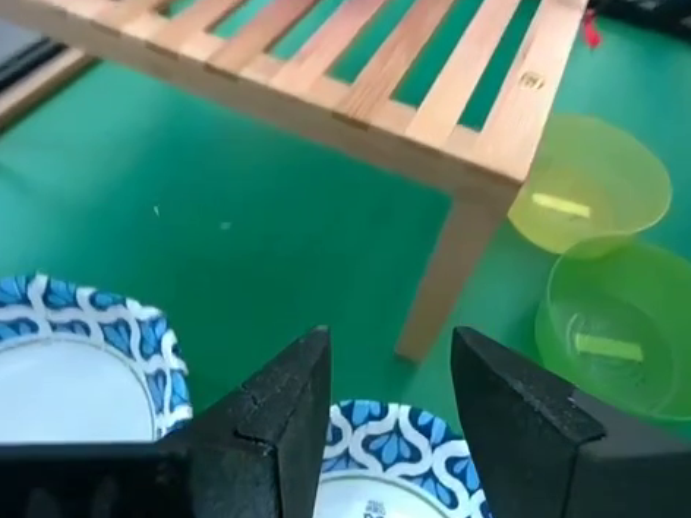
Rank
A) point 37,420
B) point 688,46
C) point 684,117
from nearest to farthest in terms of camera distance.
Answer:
point 37,420 < point 684,117 < point 688,46

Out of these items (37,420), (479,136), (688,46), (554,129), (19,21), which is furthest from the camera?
(688,46)

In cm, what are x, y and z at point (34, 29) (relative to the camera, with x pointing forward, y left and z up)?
(20.6, 13.5, 9.9)

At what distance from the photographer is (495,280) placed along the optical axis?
13.08 inches

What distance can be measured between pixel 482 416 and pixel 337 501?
0.18 metres

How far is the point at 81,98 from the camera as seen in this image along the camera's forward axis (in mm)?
404

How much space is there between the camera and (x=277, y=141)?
0.40 metres

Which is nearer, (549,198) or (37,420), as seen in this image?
(37,420)

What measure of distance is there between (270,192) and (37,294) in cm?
16.8

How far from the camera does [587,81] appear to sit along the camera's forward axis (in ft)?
1.58

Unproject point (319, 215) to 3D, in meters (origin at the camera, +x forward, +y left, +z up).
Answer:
(0.354, 0.019, 0.032)

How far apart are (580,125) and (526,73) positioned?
0.683 ft

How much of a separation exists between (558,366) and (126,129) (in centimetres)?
36.6

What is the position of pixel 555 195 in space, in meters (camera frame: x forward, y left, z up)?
(0.372, -0.166, 0.050)

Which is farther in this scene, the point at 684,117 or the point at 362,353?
the point at 684,117

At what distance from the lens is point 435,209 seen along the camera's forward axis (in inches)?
14.42

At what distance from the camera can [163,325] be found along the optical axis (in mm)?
247

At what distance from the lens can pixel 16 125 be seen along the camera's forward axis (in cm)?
38.0

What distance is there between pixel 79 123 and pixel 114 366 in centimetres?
23.1

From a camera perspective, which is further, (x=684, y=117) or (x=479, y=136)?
(x=684, y=117)

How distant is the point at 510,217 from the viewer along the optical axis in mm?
363

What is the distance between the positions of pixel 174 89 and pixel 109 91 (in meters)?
0.06

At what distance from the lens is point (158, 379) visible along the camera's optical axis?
242 millimetres
